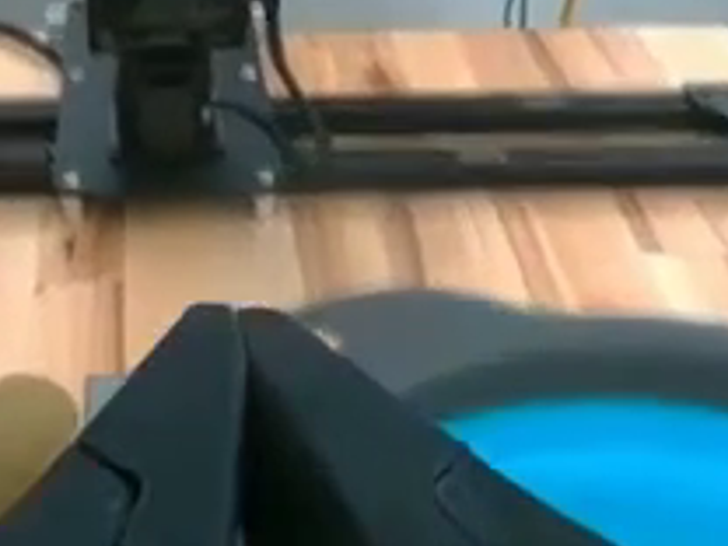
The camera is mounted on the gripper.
(1) From where this photo was taken, how far away is pixel (x=246, y=1)? Answer in cm. Leave out the unit.
Solution: 57
(2) Could you estimate how far pixel (x=376, y=463) is from the camera? Answer in cm. Leave out the unit.
Solution: 8
(3) Is pixel (x=376, y=299) less than 30 cm from the camera? True or false?
Solution: True
(4) Let me check the distance from pixel (x=358, y=120) to pixel (x=376, y=299). Answer in cm. Leave out the unit.
Solution: 45
(5) Let me know the depth of pixel (x=617, y=176). Answer in cm. Leave out the unit.
Solution: 68
(6) does pixel (x=362, y=85) sit further than 100 cm away from the lens
True or false?
Solution: False
(7) Kindly provide the distance between pixel (x=362, y=85) and pixel (x=246, y=1). Answer in cm. Leave out the unit.
Solution: 17
(8) I need to know if pixel (x=358, y=120) is closer than 200 cm to the camera. True or false?
Solution: True
